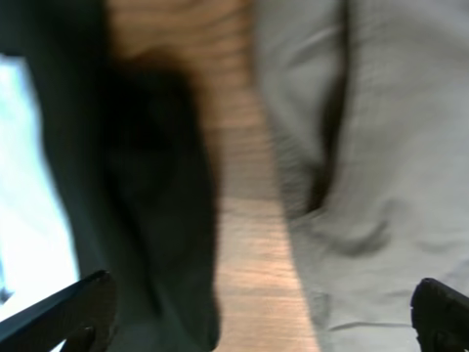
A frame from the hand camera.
Before grasping the grey cloth @ <420, 88>, does the gripper need to go left?
[A] No [B] Yes
A
What's the left-right and up-down distance between where the gripper is pointing and the black garment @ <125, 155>?
[A] 6.5 centimeters to the right / 1.6 centimeters up [B] 6.5 centimeters to the left / 1.6 centimeters up
B
What distance along the pointing axis separates the jaws from the black garment?
[A] 3.1 centimeters [B] 6.5 centimeters [C] 0.7 centimeters [D] 1.5 centimeters
B
The grey cloth @ <420, 88> — depth?
[A] 22.1 centimeters [B] 15.4 centimeters [C] 7.5 centimeters [D] 10.7 centimeters
B
In the tool frame, what's the up-or-down component of the offset to the grey cloth @ <420, 88> from the tool axis?
[A] 4.3 centimeters down [B] 4.3 centimeters up
B
